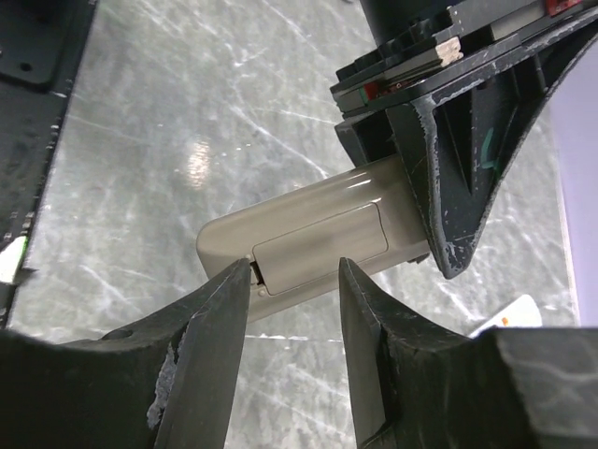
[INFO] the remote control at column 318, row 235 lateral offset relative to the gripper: right: 1.0 centimeters
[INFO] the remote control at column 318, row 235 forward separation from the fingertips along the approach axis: 1.1 centimeters
